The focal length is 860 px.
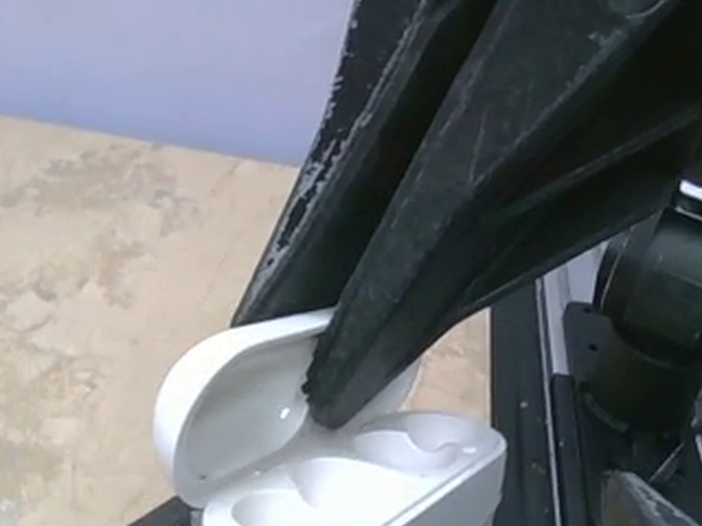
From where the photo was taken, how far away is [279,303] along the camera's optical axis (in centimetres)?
13.1

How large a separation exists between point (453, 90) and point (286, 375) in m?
0.047

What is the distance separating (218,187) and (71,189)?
0.329ft

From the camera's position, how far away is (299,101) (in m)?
0.716

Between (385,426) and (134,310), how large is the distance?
1.344 ft

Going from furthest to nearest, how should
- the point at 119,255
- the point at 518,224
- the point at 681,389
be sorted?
the point at 119,255 > the point at 681,389 > the point at 518,224

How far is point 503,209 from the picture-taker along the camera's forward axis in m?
0.125

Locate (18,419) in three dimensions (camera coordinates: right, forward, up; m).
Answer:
(-0.166, 0.452, -0.080)

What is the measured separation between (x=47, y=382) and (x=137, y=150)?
0.866 ft

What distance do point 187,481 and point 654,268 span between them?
32.9cm

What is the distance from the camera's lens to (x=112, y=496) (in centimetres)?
41.6

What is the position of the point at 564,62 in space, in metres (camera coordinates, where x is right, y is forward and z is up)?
(0.026, 0.103, 0.024)

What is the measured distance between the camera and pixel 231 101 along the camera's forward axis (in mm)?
726

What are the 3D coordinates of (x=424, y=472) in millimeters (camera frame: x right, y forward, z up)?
(11, 132, -33)

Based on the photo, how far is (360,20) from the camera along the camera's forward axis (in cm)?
12.0

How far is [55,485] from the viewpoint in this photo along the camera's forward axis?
41.9 cm

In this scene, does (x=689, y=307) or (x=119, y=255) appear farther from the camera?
(x=119, y=255)

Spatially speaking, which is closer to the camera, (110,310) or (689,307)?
(689,307)

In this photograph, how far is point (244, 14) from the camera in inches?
27.10

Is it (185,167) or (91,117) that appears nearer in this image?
(185,167)

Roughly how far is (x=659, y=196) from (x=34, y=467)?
36.2 cm

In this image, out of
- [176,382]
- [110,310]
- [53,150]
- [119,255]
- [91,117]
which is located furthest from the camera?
[91,117]

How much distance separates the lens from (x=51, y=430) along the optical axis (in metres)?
0.447
